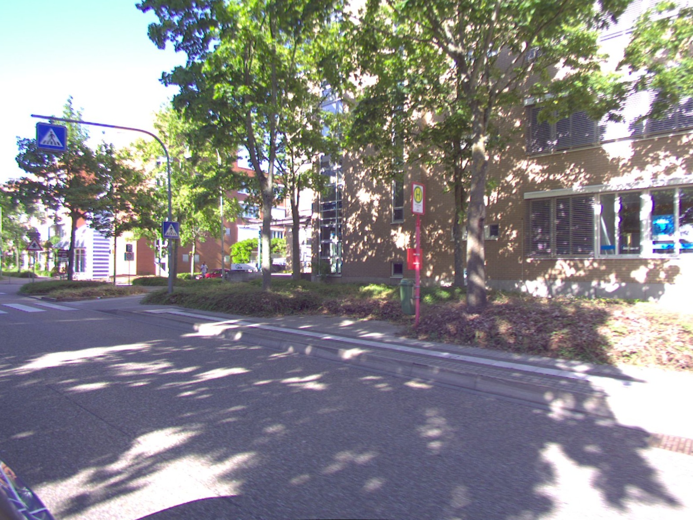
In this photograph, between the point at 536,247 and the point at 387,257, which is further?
the point at 387,257

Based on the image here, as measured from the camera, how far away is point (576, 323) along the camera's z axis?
6.92 m

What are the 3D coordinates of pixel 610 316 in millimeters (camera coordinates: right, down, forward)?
(4129, 858, 6765)

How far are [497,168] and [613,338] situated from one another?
1302 centimetres

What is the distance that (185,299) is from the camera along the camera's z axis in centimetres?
1486

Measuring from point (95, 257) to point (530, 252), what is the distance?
44.6 meters

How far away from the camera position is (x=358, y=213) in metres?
22.6

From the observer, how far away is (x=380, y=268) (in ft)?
70.9

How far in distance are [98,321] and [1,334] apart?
247 centimetres

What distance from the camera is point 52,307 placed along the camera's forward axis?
14.8 meters

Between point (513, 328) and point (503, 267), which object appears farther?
point (503, 267)

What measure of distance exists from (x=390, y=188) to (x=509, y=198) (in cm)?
578

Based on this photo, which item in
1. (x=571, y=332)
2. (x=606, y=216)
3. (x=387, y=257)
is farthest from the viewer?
(x=387, y=257)

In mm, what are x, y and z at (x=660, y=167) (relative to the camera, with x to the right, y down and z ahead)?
(10559, -3009, 14561)

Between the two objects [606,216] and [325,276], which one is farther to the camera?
[325,276]

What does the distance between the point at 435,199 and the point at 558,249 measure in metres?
5.89

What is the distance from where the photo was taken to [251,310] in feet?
39.4

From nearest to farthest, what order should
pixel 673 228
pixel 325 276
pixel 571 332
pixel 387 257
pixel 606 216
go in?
pixel 571 332, pixel 673 228, pixel 606 216, pixel 387 257, pixel 325 276

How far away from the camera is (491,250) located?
18.4m

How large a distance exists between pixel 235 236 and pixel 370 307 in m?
52.3

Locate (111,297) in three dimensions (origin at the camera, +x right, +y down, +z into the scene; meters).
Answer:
(-10.01, 1.57, 18.36)

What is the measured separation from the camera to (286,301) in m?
12.3

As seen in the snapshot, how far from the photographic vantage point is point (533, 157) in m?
17.3
